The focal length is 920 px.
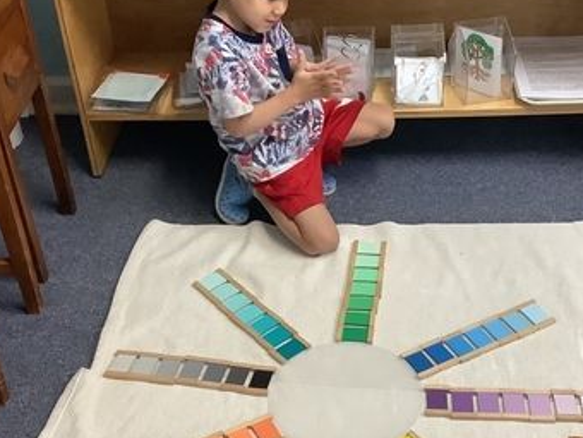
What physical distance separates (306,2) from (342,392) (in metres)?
1.11

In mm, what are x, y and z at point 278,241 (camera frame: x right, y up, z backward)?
(-28, -50, -2053)

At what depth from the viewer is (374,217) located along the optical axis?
2146mm

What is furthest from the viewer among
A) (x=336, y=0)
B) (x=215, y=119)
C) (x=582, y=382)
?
(x=336, y=0)

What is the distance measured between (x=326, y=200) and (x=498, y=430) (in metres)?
0.80

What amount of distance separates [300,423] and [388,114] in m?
0.85

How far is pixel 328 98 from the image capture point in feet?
6.87

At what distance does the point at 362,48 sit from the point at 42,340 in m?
0.99

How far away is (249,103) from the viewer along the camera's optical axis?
74.5 inches

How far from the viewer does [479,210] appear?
215 cm

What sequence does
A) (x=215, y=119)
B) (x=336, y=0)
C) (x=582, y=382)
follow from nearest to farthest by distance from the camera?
(x=582, y=382)
(x=215, y=119)
(x=336, y=0)

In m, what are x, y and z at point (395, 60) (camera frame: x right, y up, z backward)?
(0.25, 0.38, -2.25)

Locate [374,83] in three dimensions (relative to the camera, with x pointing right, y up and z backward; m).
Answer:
(0.21, 0.34, -2.29)

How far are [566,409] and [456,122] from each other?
3.48ft

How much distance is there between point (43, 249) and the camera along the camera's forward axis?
6.91ft

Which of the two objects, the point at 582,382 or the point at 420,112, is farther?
the point at 420,112

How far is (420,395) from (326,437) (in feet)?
0.64

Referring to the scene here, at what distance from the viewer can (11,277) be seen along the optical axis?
2.03 meters

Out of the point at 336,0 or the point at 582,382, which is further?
the point at 336,0

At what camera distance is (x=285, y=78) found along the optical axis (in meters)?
2.01

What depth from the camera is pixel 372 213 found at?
216 cm

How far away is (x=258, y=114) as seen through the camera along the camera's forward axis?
188cm
